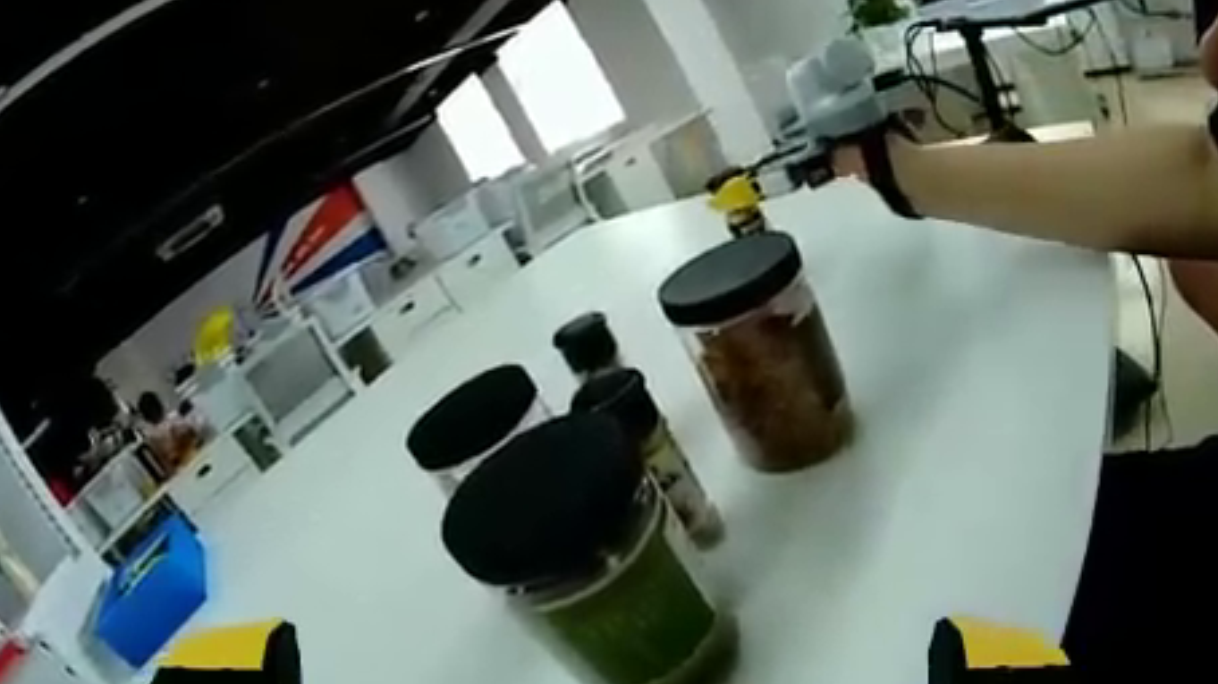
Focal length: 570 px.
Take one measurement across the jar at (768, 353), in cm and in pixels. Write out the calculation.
Physical size ≈ 7.5 cm
Endpoints: (706, 385), (823, 326)
Size in the image = √((823 − 706)² + (385 − 326)²) = 131 px
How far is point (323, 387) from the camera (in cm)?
223.1
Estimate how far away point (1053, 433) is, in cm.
23.3
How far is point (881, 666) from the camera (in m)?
0.191
